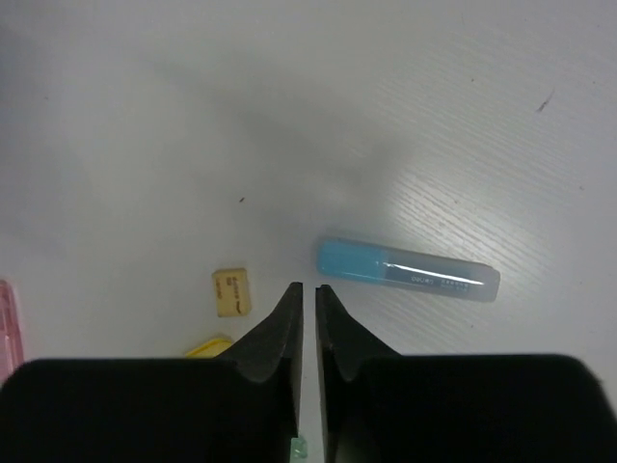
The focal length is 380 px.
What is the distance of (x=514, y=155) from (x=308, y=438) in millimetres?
247

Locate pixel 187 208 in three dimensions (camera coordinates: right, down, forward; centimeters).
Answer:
(-9.2, -2.0, 27.4)

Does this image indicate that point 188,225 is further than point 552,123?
Yes

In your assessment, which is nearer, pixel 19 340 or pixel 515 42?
pixel 515 42

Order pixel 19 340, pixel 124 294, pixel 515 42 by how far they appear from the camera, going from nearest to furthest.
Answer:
1. pixel 515 42
2. pixel 124 294
3. pixel 19 340

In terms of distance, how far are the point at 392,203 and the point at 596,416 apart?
226mm

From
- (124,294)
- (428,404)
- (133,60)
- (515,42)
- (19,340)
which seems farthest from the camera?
(19,340)

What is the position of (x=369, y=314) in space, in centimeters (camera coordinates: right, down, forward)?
(3.8, 5.5, 26.5)

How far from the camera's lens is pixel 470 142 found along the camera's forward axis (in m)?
0.239

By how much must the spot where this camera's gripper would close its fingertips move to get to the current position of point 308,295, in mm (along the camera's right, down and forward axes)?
(-2, 21, 121)

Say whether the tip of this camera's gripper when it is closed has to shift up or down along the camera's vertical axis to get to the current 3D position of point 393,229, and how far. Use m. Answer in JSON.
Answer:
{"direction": "up", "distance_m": 0.026}

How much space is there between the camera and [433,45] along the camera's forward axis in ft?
0.771

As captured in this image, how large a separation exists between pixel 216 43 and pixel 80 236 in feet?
0.582

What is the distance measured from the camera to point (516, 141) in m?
0.235

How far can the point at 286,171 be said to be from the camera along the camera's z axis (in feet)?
0.851

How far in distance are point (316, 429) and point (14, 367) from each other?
0.254 m

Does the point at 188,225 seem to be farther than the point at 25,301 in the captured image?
No

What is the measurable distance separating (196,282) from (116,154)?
0.110 meters

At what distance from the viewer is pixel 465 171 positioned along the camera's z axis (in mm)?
242

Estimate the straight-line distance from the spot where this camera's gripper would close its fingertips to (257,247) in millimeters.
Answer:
128

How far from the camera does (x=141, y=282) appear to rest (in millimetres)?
288

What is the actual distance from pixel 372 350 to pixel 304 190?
0.187 metres

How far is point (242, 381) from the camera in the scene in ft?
0.136

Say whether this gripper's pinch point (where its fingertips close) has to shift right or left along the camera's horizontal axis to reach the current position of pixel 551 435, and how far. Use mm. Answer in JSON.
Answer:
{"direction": "right", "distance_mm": 22}

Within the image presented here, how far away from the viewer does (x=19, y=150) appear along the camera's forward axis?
28.8 cm

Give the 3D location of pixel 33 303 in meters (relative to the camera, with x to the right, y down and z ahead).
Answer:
(-0.230, 0.055, 0.305)

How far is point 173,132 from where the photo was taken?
268 mm
